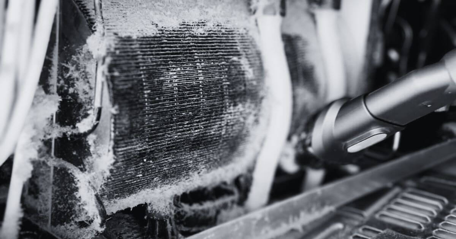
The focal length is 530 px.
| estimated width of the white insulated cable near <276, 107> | 1.8 centimeters. |
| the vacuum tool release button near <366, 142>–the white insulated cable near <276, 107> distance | 8.4 centimeters. |
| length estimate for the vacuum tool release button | 3.4 centimeters. |
